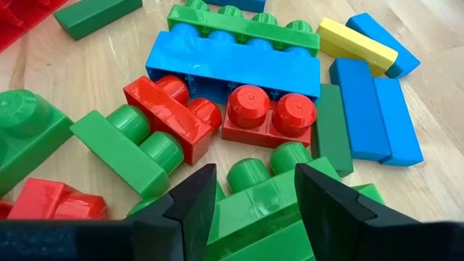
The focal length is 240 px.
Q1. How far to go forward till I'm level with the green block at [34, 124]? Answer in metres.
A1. 0.042 metres

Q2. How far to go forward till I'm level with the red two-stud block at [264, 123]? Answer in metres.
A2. 0.062 metres

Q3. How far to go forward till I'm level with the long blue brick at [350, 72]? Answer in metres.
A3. 0.111 metres

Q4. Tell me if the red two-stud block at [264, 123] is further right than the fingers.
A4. yes

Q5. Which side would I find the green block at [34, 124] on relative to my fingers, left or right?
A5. left

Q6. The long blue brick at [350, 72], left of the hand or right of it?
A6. right

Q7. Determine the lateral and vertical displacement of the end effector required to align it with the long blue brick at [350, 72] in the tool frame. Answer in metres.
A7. right by 0.089 metres and up by 0.033 metres

